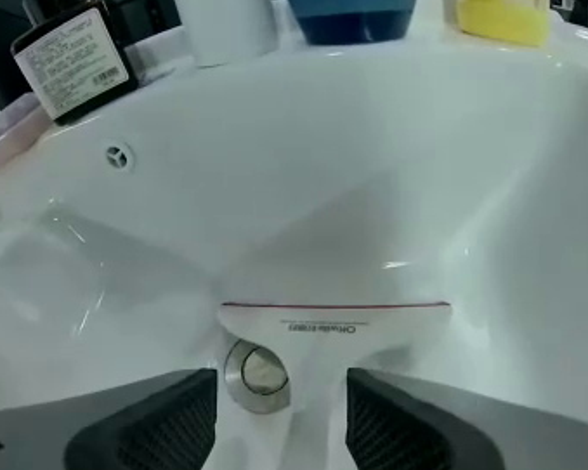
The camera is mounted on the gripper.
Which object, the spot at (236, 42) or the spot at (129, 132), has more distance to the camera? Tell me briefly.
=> The farther one is the spot at (129, 132).
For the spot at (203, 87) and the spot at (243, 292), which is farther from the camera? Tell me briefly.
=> The spot at (243, 292) is more distant.
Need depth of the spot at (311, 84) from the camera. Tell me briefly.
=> About 12.2 centimeters.
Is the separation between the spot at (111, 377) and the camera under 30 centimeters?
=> Yep
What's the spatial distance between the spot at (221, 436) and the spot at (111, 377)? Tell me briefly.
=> Just about 10.3 centimeters.
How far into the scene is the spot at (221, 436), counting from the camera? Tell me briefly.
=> 14.6 centimeters from the camera.
